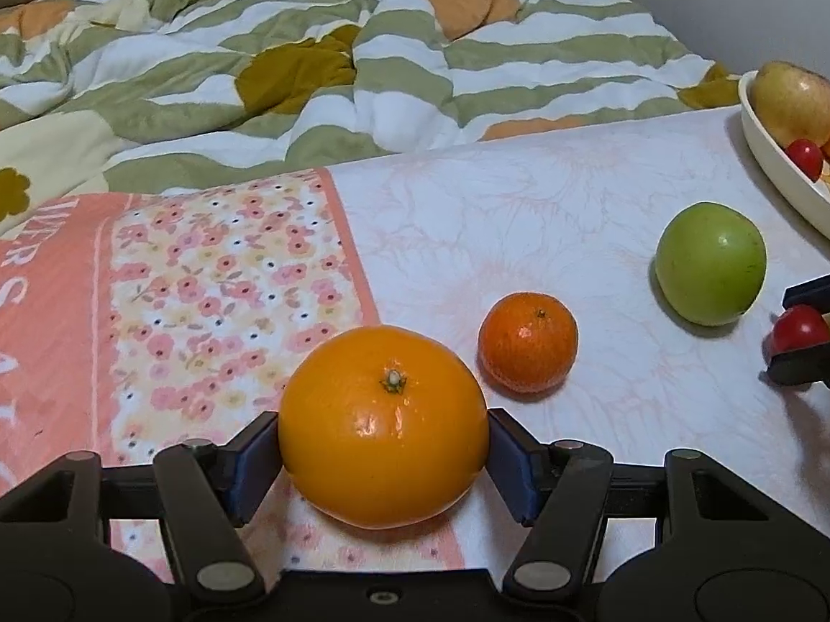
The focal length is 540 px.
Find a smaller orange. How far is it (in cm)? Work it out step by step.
Position in the image: (526, 343)
Opposite edges: (528, 292), (528, 393)
Size in pixels = 393 − 292 = 101 px
True size ≈ 3.5 cm
Depth = focal length × true size ÷ size in pixels = 540 × 3.5 ÷ 101 = 18.7 cm
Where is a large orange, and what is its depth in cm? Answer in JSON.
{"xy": [382, 430], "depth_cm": 12.4}
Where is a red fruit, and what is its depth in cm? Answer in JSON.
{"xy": [802, 326], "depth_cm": 18.2}
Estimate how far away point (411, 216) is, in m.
0.244
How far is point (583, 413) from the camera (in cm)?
18.9
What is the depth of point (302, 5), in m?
0.758
